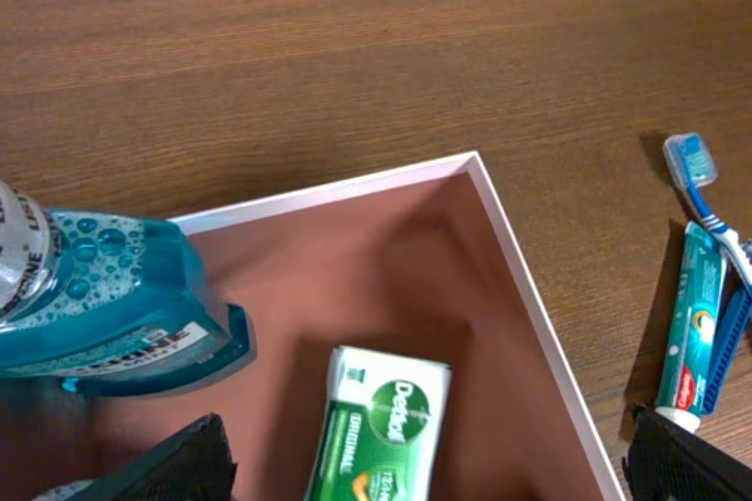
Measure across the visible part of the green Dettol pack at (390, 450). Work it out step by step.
True size ≈ 5.2 cm
Edge pixels: (321, 440), (435, 457)
Apparent size = √((435 - 321)² + (457 - 440)²) = 115 px
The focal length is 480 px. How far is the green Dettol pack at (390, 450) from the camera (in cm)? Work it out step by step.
Depth = focal length × true size / apparent size = 480 × 5.2 / 115 = 21.7 cm
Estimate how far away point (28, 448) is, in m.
0.17
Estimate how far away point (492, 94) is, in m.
0.34
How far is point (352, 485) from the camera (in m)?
0.21
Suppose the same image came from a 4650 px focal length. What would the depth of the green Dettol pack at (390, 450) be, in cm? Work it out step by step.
Depth = focal length × true size / apparent size = 4650 × 5.2 / 115 = 210.3 cm
